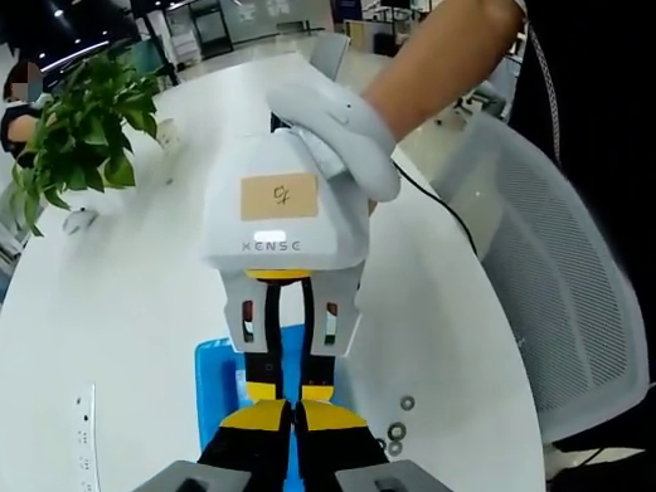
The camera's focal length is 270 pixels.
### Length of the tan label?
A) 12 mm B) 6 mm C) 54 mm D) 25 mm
D

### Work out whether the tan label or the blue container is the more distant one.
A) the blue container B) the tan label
A

